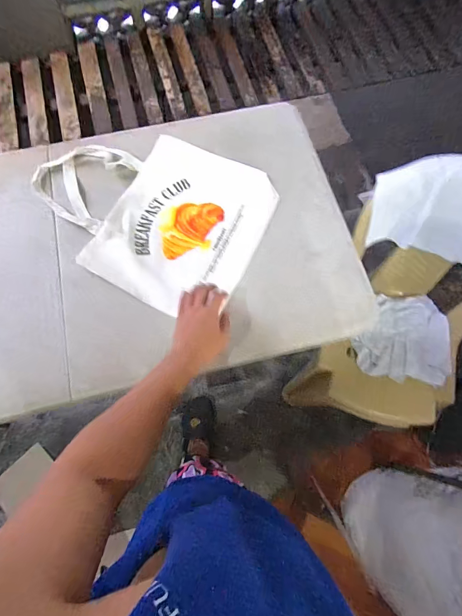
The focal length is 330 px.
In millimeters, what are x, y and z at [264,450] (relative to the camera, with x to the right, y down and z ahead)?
(134, 571, 1339)

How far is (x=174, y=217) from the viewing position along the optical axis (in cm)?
74.1

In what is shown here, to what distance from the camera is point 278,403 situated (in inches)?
53.86

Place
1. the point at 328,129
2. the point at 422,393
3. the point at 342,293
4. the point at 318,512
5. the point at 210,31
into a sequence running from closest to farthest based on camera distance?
the point at 342,293 < the point at 422,393 < the point at 318,512 < the point at 328,129 < the point at 210,31

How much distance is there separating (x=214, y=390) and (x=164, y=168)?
2.827 ft

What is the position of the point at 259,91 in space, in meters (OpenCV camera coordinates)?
(0.174, -1.349, 2.105)

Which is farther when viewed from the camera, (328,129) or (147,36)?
(147,36)

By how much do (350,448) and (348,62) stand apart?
2.380 m

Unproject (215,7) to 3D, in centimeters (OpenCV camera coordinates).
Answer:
(-10.6, -198.0, 223.8)

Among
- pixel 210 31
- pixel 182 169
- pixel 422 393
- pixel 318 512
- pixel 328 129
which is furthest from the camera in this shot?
pixel 210 31

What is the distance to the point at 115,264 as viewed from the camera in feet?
2.233

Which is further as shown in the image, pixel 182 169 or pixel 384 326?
pixel 384 326

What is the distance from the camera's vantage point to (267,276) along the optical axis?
697 millimetres

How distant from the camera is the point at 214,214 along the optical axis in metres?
0.740

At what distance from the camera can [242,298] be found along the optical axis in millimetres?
676

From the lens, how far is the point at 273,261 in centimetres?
70.8

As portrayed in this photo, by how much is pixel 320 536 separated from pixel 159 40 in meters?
2.898

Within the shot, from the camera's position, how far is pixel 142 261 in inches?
27.31

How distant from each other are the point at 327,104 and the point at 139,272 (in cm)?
184.2

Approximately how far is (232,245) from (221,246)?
0.024 meters

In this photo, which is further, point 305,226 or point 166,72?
point 166,72

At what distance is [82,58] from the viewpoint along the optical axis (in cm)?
216.0

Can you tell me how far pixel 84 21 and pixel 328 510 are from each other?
3015 mm
